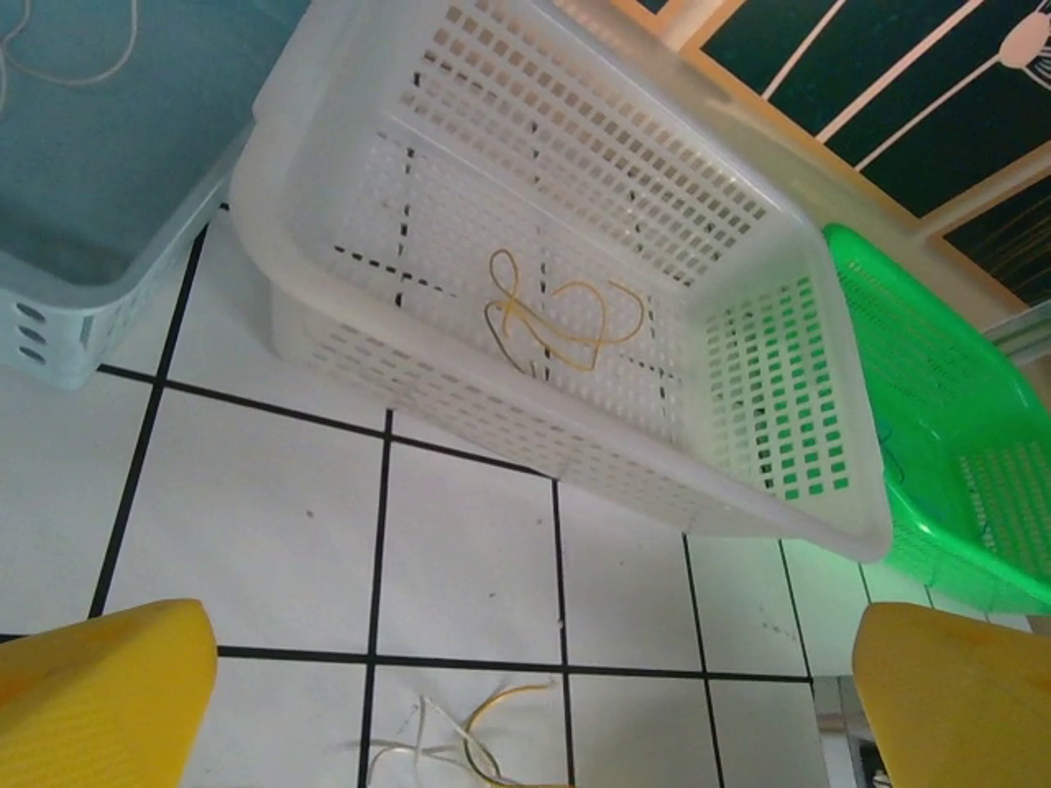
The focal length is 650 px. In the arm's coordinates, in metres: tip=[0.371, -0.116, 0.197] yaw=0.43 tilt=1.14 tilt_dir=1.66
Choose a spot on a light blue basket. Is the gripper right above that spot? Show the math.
Light blue basket: at (115, 171)
Spot straight below the gripper: (211, 734)
Gap right in the picture ≈ -0.096 m
Gap up in the picture ≈ 0.215 m
Picture right, in the arm's axes = (cos(yaw), sin(yaw)) = (cos(0.43), sin(0.43)) = (0.909, 0.417)
Picture up, in the arm's axes = (-sin(yaw), cos(yaw)) = (-0.417, 0.909)
Move = gap right × picture right + gap up × picture up = -0.096 × (0.909, 0.417) + 0.215 × (-0.417, 0.909) = (-0.177, 0.155) m
New position = tip + move = (0.371, -0.116) + (-0.177, 0.155) = (0.194, 0.039) m
Length of the move = √((-0.177)² + 0.155²) = 0.235 m
Lined up (within 0.02 m)? 0.235 ≥ 0.02, so no
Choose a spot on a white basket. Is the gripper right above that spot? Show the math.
White basket: at (432, 135)
Spot straight below the gripper: (211, 734)
Gap right in the picture ≈ 0.044 m
Gap up in the picture ≈ 0.338 m
Picture right, in the arm's axes = (cos(yaw), sin(yaw)) = (cos(0.43), sin(0.43)) = (0.909, 0.417)
Picture up, in the arm's axes = (-sin(yaw), cos(yaw)) = (-0.417, 0.909)
Move = gap right × picture right + gap up × picture up = 0.044 × (0.909, 0.417) + 0.338 × (-0.417, 0.909) = (-0.101, 0.326) m
New position = tip + move = (0.371, -0.116) + (-0.101, 0.326) = (0.270, 0.210) m
Length of the move = √((-0.101)² + 0.326²) = 0.341 m
Lined up (within 0.02 m)? 0.341 ≥ 0.02, so no
